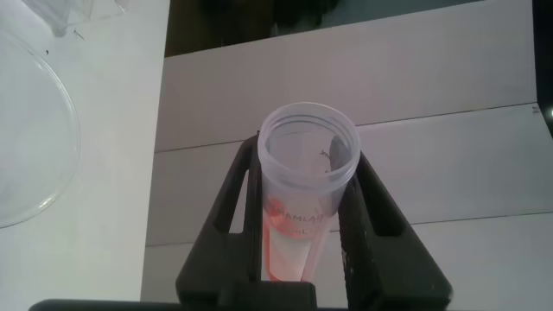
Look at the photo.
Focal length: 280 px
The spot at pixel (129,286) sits 315 millimeters from the camera.
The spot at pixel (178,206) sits 1125 millimeters from the camera.
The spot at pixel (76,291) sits 248 millimeters from the camera.
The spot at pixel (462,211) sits 1041 millimeters from the camera.
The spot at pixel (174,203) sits 1131 millimeters from the camera.
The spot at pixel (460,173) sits 1048 millimeters from the camera.
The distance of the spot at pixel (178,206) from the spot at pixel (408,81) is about 1025 millimeters.
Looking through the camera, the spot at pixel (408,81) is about 1073 millimeters away.
